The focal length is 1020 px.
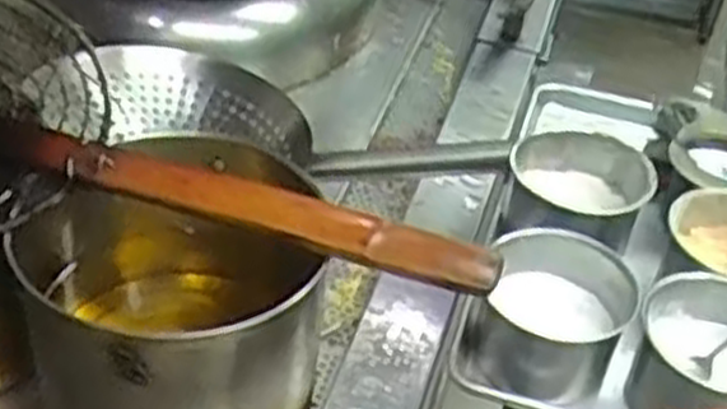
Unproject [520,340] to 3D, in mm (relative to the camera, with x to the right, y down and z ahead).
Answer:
(119, 104, 781)

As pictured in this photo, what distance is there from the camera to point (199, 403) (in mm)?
736

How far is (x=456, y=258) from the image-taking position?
738 millimetres

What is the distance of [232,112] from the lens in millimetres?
1139

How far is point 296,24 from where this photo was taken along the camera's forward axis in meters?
1.31

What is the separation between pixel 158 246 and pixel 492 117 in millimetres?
534

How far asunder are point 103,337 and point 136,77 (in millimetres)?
531

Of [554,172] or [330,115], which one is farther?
[330,115]

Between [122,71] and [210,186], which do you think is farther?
[122,71]

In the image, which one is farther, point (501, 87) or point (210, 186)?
point (501, 87)

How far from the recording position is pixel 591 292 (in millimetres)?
844

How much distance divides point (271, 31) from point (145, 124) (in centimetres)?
23.4

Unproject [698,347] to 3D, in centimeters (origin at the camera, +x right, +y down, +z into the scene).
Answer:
(26.9, 11.5, 82.7)

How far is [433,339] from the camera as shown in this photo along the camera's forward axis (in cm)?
90.2

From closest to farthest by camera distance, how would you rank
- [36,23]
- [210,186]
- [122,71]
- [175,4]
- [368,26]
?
[210,186] < [36,23] < [122,71] < [175,4] < [368,26]

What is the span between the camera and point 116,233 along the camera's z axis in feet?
2.80

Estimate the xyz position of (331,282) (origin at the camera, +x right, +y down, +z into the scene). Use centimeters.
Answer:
(-3.2, 7.7, 100.8)

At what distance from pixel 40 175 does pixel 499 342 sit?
0.37 meters

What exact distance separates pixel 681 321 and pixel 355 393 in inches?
10.56

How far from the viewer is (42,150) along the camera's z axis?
0.77 m

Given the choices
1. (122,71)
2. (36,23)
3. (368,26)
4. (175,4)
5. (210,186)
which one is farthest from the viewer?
(368,26)

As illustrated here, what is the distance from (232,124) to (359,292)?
27.1 cm

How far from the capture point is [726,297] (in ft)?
2.67
